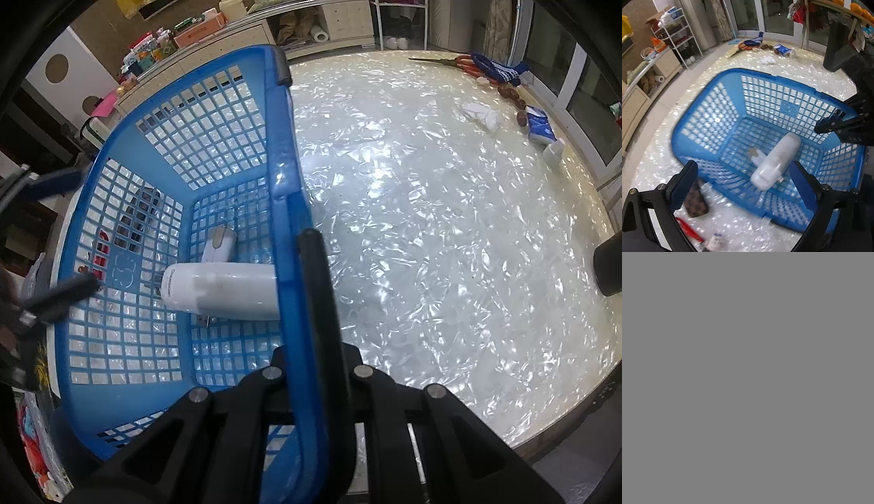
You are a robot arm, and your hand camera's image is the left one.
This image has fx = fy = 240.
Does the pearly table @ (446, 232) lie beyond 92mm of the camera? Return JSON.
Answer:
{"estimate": true}
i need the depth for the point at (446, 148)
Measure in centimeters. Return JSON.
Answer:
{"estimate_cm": 22.9}
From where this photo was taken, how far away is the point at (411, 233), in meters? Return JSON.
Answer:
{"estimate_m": 0.210}
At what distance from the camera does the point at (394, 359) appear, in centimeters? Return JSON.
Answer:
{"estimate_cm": 18.2}
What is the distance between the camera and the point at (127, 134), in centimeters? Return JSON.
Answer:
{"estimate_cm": 15.2}
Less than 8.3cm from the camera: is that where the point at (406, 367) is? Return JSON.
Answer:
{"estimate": false}
